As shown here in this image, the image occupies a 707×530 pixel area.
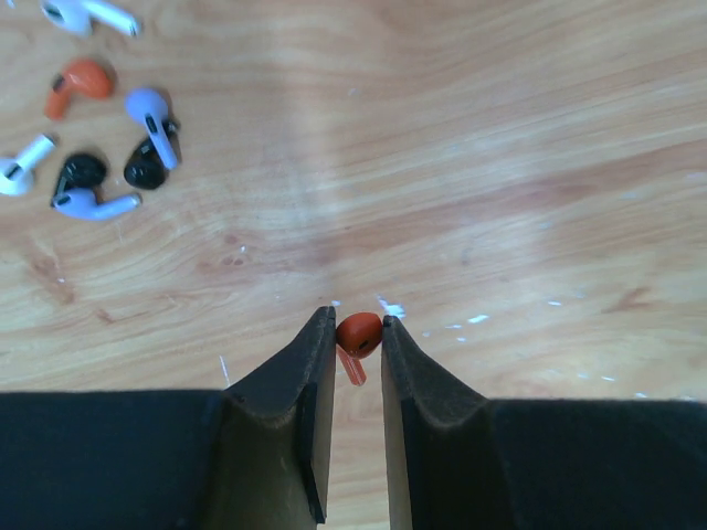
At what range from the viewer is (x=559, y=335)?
0.707ft

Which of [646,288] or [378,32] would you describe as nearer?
[378,32]

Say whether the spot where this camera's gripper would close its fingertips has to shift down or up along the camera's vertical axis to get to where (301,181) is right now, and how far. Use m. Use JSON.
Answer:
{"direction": "up", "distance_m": 0.058}

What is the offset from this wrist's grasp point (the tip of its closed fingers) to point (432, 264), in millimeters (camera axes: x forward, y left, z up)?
(55, -35, 21)

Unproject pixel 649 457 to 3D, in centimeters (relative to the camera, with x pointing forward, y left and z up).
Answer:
(3.1, -2.1, -1.4)

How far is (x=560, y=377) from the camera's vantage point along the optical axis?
223mm

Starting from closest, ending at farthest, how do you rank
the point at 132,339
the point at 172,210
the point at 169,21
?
the point at 169,21
the point at 172,210
the point at 132,339

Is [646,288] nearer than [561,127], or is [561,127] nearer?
[561,127]

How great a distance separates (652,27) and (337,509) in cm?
28.5

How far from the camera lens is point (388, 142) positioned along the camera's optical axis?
0.616 ft

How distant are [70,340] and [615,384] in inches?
11.17

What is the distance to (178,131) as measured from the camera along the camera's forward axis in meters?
0.187

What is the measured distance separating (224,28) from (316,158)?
2.49 inches

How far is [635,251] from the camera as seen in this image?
20.2 cm

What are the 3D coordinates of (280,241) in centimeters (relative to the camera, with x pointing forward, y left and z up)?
(20.2, 3.7, 1.3)

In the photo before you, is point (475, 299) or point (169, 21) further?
point (475, 299)

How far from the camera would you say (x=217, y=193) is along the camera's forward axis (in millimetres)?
195

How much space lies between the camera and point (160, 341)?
21.9 cm

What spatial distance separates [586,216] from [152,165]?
0.638 ft

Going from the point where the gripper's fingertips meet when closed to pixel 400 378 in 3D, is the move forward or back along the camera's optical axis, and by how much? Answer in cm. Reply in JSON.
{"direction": "back", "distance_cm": 6.0}

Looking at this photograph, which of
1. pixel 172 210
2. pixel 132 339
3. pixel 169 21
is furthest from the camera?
pixel 132 339

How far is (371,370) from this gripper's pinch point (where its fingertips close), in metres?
0.081

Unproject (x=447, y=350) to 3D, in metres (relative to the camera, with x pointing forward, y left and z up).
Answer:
(0.219, -0.044, -0.041)

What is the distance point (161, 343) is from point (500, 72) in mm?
204

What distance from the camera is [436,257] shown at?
0.204 meters

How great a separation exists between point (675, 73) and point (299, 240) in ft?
0.575

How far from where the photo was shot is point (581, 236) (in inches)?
7.87
